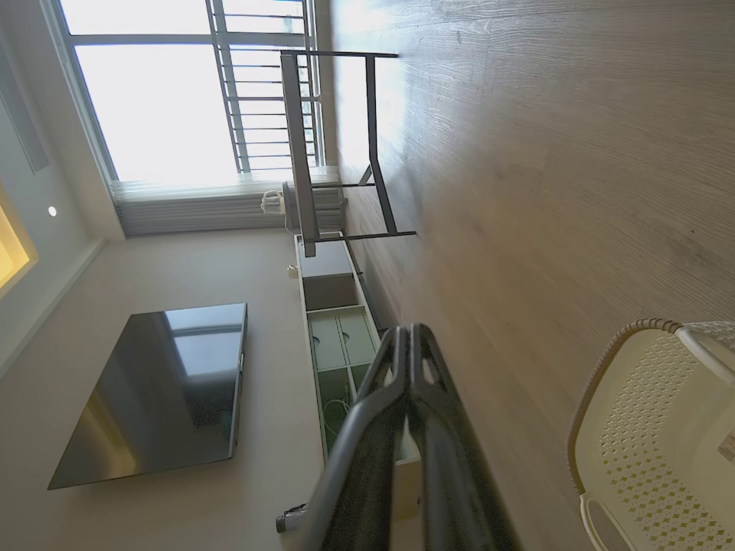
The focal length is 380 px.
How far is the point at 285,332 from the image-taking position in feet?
7.842

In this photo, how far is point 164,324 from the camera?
90.27 inches

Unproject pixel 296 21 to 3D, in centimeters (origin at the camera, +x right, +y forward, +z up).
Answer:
(-56.9, 308.7, 205.4)

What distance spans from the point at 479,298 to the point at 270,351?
1.551m

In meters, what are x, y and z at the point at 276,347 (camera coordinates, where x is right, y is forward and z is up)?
(-0.530, 2.287, -0.422)

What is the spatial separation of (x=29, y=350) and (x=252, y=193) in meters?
1.867

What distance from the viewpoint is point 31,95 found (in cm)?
273.2

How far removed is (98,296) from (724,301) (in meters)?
3.186

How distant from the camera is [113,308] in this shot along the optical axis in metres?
2.587

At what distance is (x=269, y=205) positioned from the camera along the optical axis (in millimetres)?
3340

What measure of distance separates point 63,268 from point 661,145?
3.548 meters

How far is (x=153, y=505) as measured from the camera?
5.049 ft

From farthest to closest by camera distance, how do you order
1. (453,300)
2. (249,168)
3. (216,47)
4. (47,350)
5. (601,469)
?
(249,168) → (216,47) → (47,350) → (453,300) → (601,469)

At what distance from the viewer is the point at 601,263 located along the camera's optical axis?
56.8cm

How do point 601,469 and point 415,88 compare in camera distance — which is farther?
point 415,88

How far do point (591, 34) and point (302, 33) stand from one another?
10.417ft

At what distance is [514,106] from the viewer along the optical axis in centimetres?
75.5

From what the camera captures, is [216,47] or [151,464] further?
[216,47]

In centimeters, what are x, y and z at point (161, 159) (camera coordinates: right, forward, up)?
(-176.9, 341.7, 100.1)

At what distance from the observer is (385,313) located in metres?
2.262

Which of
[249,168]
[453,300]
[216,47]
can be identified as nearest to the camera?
[453,300]

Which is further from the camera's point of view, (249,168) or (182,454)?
(249,168)

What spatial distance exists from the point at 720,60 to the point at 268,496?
5.994ft
